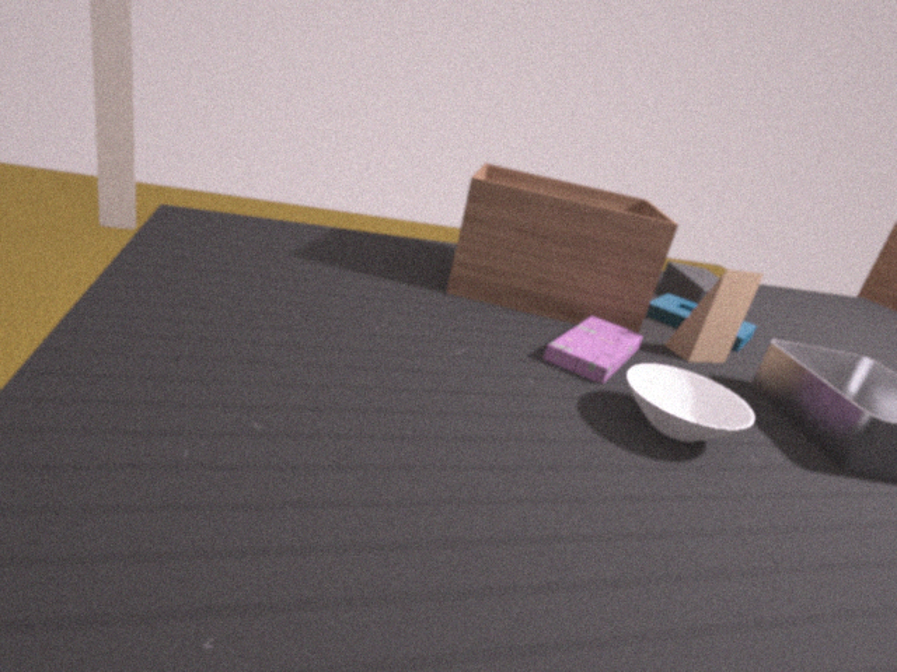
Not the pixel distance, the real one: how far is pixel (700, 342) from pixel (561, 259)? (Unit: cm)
15.5
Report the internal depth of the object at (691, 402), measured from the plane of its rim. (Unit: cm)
2.5
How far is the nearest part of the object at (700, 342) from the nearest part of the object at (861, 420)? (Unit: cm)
4.1
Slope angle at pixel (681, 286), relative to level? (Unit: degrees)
90
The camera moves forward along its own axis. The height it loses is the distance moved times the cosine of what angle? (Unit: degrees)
67
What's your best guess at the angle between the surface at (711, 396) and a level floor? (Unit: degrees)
51
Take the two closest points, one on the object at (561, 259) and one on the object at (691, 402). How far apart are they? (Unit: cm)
13.2
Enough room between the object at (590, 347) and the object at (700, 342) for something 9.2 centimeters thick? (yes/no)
No.
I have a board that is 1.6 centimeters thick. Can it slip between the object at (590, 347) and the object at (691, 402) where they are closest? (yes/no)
Yes.
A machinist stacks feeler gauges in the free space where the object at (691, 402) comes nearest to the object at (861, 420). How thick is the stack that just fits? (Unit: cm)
7.5
